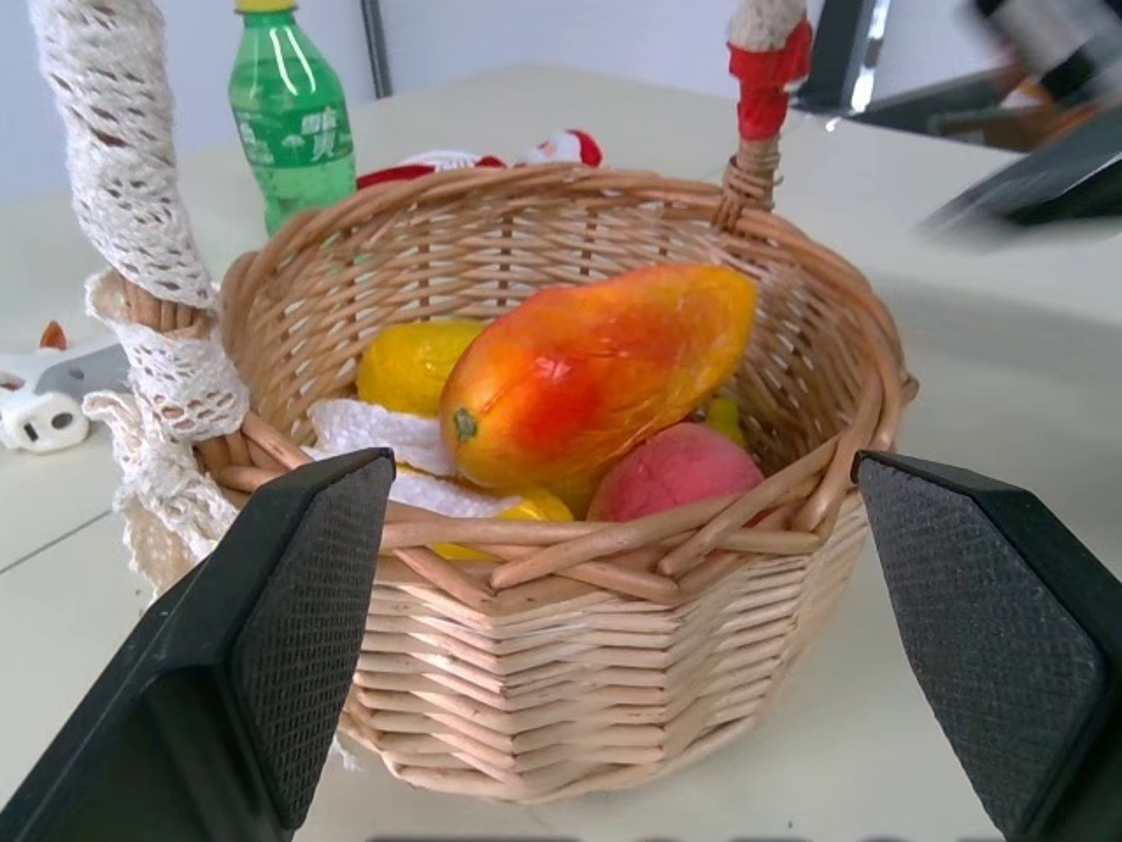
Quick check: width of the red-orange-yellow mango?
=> 54 millimeters
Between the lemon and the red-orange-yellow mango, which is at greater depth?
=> the lemon
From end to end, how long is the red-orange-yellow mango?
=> 104 millimeters
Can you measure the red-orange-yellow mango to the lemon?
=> 99 millimeters
